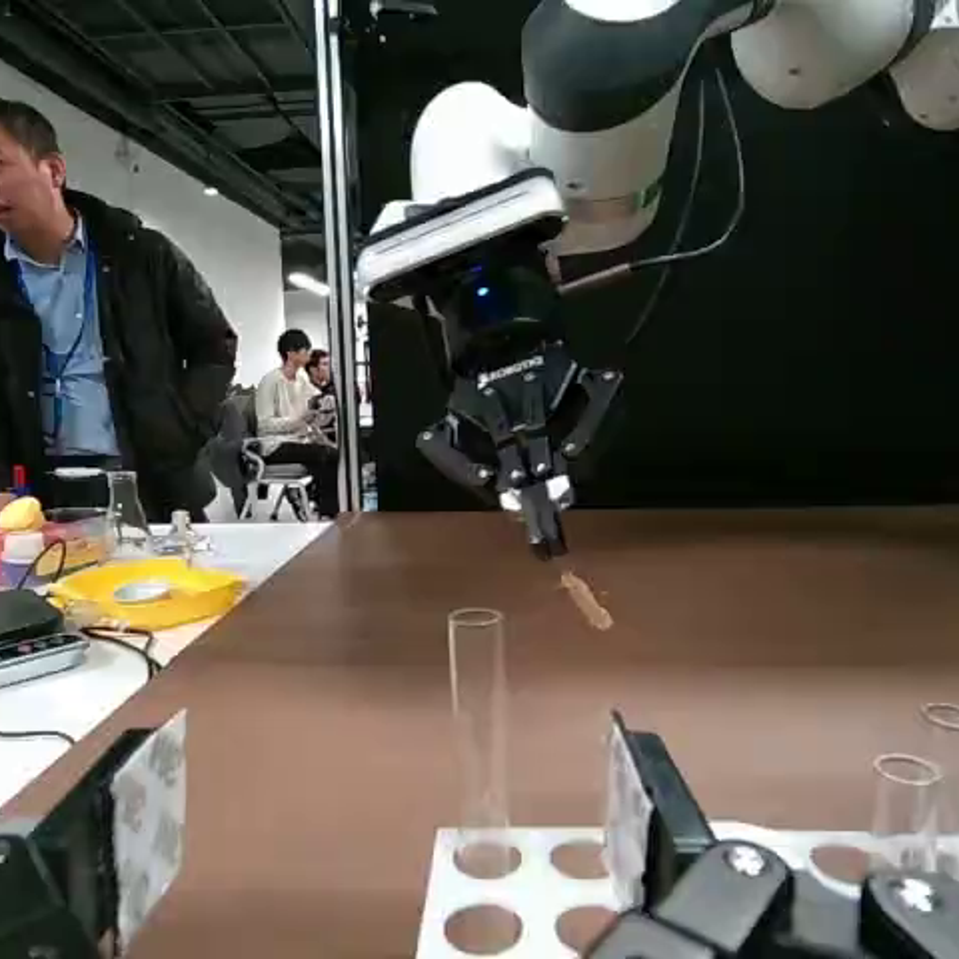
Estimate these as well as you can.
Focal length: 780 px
To reach the test tube at [906, 798], the hand has to go right.
For the fingertips to be even with the test tube at [906, 798], the arm must advance 4.3 centimetres.
Seen from the wrist camera, the test tube at [906, 798] sits off the gripper axis vertically, at 3.5 centimetres down.
